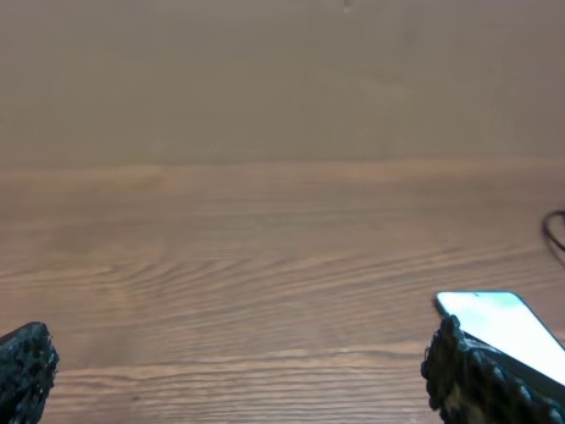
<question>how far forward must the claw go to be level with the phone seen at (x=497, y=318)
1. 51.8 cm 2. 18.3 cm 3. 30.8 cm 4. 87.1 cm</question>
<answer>2. 18.3 cm</answer>
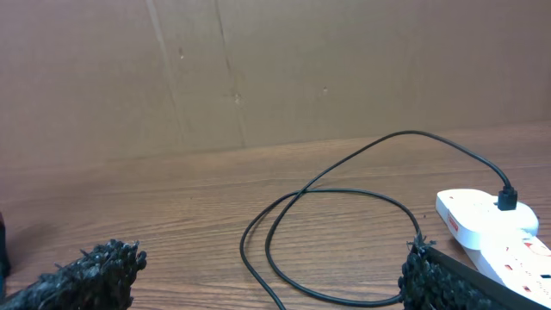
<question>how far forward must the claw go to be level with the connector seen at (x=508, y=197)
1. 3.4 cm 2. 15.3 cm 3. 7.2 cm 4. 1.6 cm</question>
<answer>2. 15.3 cm</answer>
